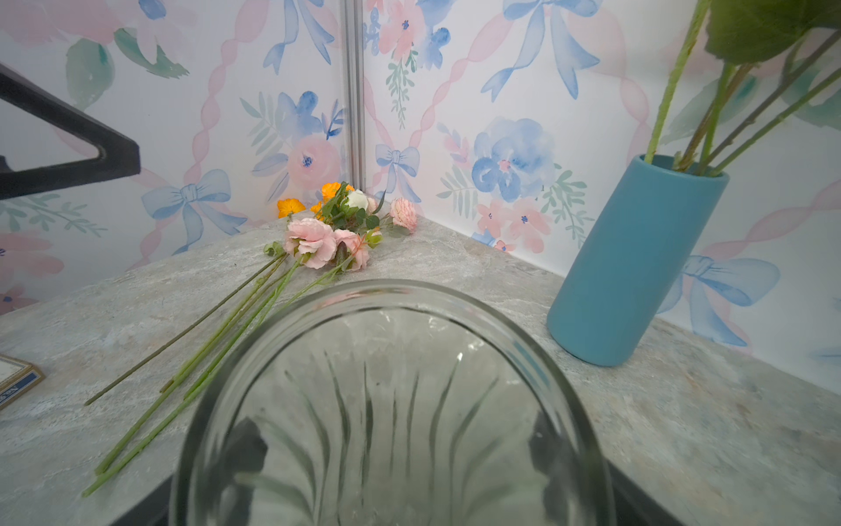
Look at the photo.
* **the vase at <644, 236> measured length (centimetres):** 21.0
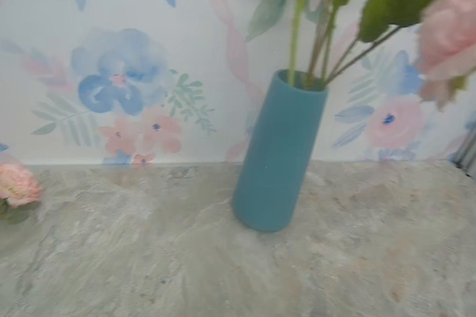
* **the blue vase measured length (centimetres):** 22.3
